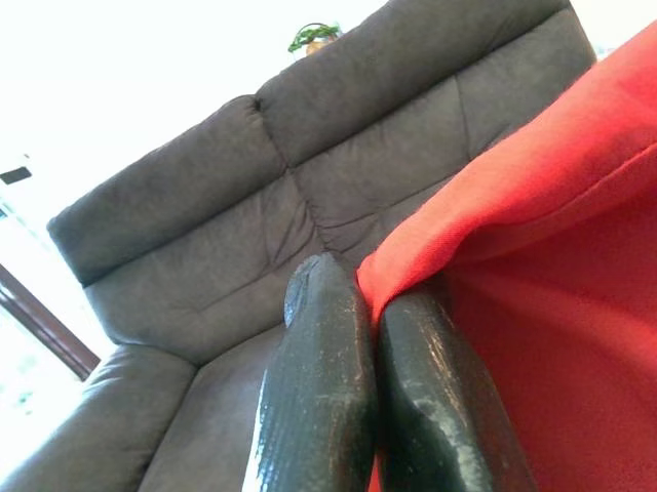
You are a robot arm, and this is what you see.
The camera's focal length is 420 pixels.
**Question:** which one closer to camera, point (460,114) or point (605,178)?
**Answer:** point (605,178)

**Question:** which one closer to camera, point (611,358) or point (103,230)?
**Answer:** point (611,358)

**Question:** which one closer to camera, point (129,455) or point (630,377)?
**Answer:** point (630,377)

